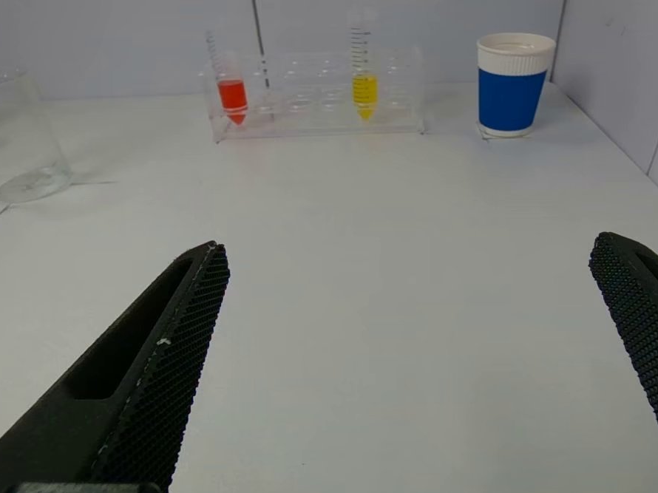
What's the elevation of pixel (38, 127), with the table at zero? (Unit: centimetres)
6.0 cm
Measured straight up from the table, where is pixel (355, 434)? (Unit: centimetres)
0.0 cm
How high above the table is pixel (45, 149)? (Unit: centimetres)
3.9 cm
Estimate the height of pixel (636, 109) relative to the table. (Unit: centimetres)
4.3 cm
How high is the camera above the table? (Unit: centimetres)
21.3 cm
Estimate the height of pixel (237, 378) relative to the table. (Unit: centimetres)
0.0 cm
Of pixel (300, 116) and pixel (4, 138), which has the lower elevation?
Pixel (300, 116)
